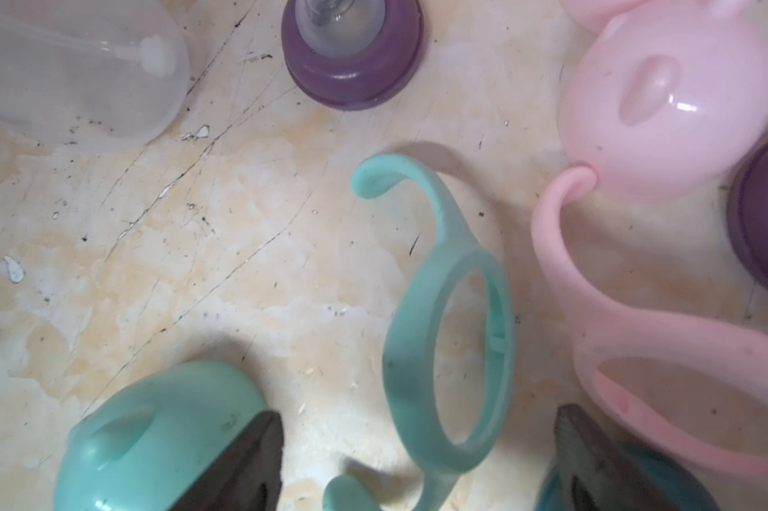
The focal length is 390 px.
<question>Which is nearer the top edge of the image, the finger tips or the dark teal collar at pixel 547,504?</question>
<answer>The finger tips.</answer>
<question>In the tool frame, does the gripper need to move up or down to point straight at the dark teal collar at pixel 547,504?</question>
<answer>Down.</answer>
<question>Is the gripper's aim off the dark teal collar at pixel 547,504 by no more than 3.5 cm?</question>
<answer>No.</answer>
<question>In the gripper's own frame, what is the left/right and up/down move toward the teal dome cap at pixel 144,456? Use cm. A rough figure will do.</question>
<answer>9 cm to the left, 3 cm down.</answer>
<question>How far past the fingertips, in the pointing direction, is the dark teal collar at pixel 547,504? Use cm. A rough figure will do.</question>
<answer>2 cm.</answer>
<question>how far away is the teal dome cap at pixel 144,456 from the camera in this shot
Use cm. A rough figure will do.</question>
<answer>13 cm.</answer>
